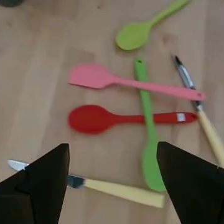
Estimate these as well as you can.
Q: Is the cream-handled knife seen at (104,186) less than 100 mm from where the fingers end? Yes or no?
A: no
